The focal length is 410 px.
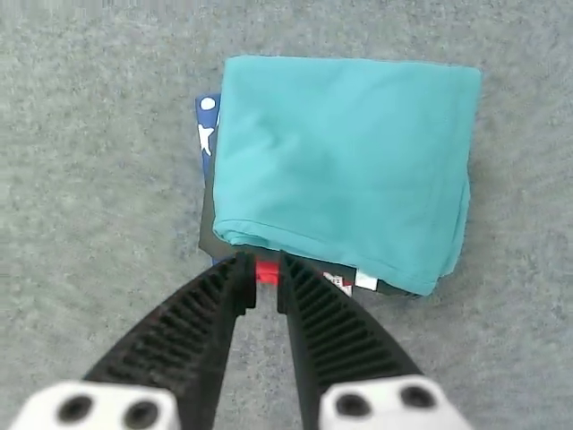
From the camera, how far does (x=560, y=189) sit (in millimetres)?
361

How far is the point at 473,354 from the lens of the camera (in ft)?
1.081

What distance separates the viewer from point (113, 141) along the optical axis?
0.317 meters

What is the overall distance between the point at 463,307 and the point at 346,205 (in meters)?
0.157

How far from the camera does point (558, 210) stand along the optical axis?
0.358 meters

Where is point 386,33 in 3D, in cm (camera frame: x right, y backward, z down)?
(9.2, -36.1, -15.6)

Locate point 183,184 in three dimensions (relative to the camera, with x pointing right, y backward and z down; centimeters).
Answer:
(-7.7, -31.9, -2.0)

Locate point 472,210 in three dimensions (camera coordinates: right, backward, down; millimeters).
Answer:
(162, -348, 0)

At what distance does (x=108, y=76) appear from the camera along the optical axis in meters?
0.324

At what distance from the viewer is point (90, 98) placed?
1.050ft

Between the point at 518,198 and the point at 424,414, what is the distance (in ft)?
1.108

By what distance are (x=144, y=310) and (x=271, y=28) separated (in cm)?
25.2

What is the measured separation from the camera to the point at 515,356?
0.334 metres

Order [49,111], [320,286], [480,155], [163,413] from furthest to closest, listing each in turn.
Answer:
[480,155]
[49,111]
[320,286]
[163,413]

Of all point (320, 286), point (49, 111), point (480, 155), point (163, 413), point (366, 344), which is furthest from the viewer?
point (480, 155)

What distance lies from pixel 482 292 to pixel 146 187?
0.285 metres

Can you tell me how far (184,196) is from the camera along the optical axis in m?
0.318

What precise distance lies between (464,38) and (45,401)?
0.409 metres

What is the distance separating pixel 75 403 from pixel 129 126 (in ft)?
0.914

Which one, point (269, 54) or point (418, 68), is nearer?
point (418, 68)

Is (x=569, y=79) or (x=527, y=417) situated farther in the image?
(x=569, y=79)

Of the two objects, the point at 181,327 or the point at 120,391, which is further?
the point at 181,327

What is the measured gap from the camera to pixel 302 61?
0.906 ft
